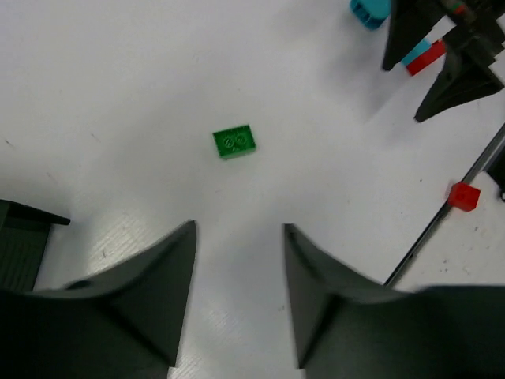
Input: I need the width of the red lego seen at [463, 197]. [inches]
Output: About 1.5 inches
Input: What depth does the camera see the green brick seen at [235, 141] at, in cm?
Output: About 38.9 centimetres
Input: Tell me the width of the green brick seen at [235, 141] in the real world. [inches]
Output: About 1.9 inches
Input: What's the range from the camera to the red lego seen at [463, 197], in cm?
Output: About 44.0 centimetres
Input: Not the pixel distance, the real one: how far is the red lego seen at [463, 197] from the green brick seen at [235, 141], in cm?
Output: About 33.6 centimetres
